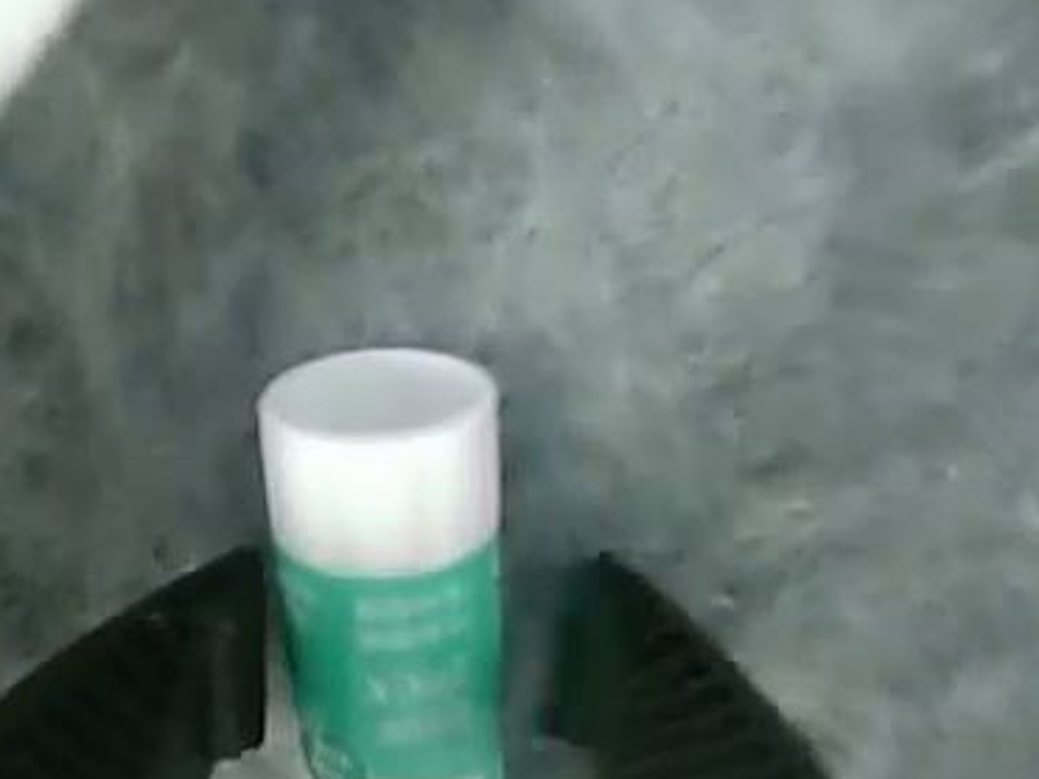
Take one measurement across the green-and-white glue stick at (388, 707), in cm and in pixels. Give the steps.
True span: about 2.0 cm
Endpoints: (299, 710), (501, 705)
Span in pixels = sqrt((501 - 299)^2 + (710 - 705)^2) = 202 px
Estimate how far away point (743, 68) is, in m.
0.13
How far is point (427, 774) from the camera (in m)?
0.12
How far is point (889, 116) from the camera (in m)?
0.13
